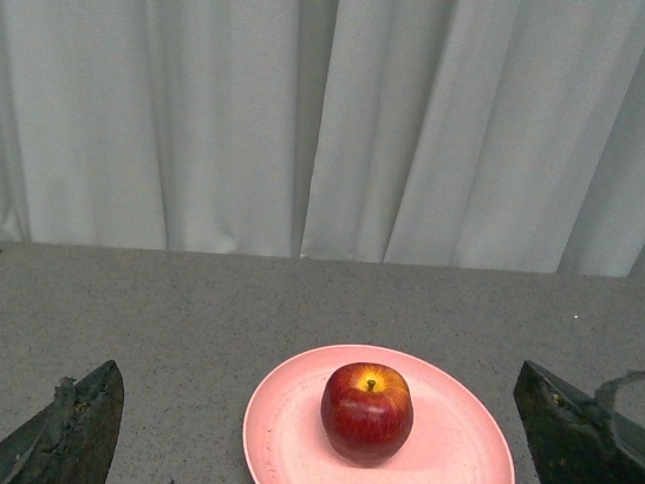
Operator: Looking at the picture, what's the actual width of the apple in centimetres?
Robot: 7.3
